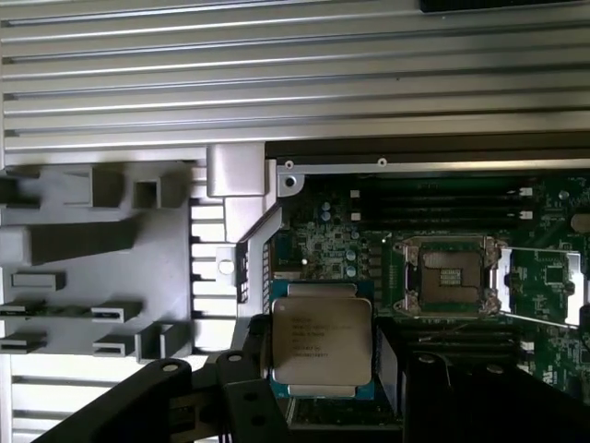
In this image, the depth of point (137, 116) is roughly 38.3 cm.
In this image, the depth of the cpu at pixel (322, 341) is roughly 14.7 cm.
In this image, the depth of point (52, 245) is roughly 26.5 cm.
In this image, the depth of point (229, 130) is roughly 37.4 cm.
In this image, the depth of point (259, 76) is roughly 37.1 cm.
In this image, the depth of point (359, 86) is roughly 36.3 cm.
